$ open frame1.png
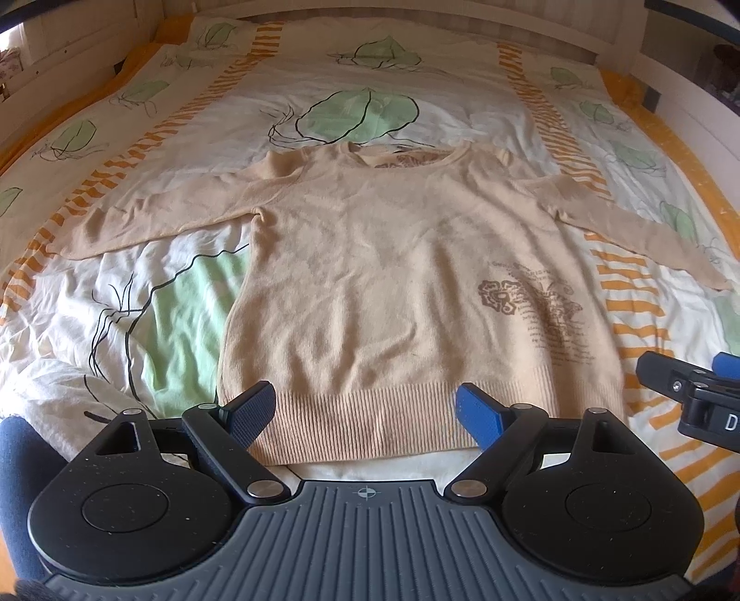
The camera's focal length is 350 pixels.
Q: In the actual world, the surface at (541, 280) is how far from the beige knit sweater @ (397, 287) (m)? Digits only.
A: 0.151
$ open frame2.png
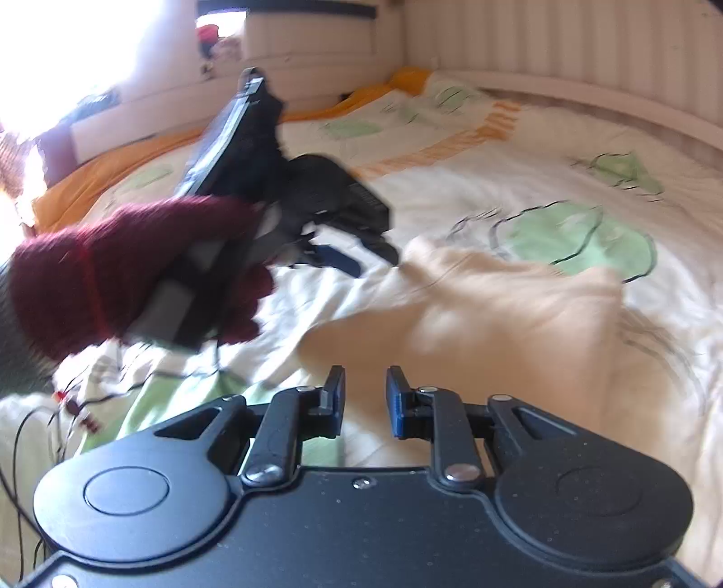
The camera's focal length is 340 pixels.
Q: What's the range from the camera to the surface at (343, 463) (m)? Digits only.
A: 0.169
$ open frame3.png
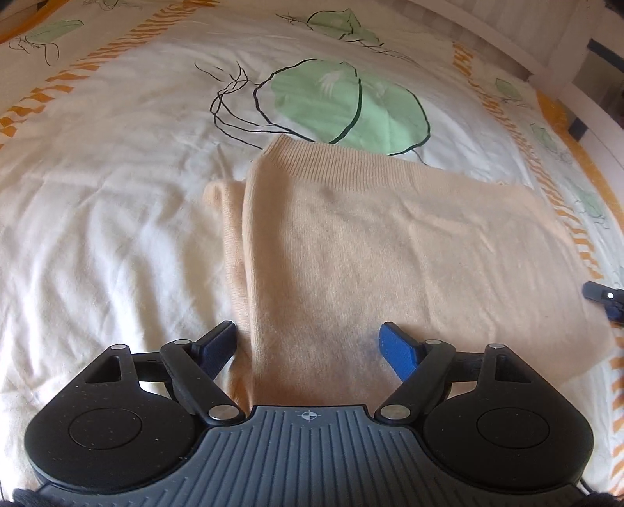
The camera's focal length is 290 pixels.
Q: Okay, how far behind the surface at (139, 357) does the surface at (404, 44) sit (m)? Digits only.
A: 0.561
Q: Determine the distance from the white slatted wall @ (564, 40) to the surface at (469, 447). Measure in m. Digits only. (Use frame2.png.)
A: 1.238
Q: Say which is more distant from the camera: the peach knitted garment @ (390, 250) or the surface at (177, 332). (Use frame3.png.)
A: peach knitted garment @ (390, 250)
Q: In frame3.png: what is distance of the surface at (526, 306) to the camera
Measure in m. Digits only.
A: 0.186
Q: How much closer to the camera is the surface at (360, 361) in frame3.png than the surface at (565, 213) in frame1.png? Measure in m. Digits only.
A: 0.244
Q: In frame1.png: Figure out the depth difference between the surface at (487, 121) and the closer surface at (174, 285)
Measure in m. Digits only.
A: 0.250
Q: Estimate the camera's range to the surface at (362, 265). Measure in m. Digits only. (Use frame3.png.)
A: 0.173
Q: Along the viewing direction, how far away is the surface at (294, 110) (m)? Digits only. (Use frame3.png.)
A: 0.297
